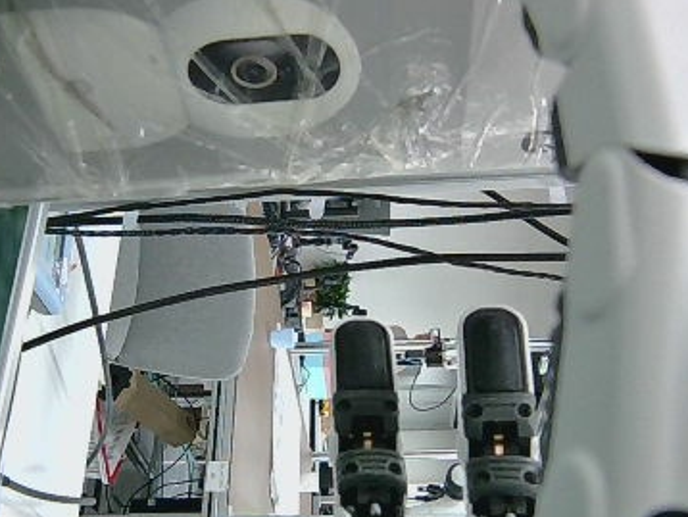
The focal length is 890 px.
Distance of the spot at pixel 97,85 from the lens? ~19.2 centimeters
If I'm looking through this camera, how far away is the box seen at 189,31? ~17.8 centimeters
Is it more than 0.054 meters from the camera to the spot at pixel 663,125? yes
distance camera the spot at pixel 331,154 ~22.2 centimeters
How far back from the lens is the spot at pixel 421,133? ~21.5 centimeters
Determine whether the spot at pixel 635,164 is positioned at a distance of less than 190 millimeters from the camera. yes
